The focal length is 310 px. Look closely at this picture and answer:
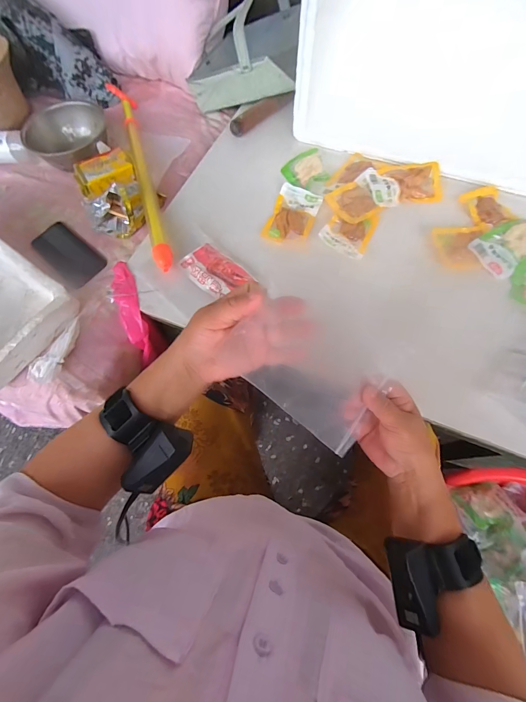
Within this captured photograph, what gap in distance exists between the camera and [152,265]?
0.530m

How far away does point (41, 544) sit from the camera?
0.244 metres

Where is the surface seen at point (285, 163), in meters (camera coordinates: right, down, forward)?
(0.045, -0.381, 0.640)

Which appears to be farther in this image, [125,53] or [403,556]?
[125,53]

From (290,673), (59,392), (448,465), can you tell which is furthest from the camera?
(448,465)

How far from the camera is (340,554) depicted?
0.377 metres

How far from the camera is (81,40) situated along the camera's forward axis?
2.521 feet

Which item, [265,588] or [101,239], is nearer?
[265,588]

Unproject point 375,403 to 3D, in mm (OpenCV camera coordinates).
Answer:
(114, 53, 317)

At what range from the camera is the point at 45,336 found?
1.733 ft

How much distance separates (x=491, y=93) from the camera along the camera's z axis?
27.40 inches

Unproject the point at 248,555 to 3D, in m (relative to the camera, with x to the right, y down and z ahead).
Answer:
(-0.012, 0.181, 0.278)

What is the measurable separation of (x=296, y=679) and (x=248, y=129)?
83.1cm

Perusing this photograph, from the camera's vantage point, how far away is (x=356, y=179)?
1.983 feet

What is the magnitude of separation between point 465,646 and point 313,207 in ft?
2.008

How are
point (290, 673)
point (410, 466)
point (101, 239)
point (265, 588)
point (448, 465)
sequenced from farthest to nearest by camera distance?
point (448, 465) → point (101, 239) → point (410, 466) → point (265, 588) → point (290, 673)

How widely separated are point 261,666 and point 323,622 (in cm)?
6.1

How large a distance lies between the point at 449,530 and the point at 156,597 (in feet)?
0.838

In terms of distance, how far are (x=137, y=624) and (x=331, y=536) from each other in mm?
271

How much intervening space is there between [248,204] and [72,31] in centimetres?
67.4

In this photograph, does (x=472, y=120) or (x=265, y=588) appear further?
(x=472, y=120)

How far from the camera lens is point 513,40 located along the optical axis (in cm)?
65.1

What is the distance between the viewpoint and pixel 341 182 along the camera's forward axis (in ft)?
2.004
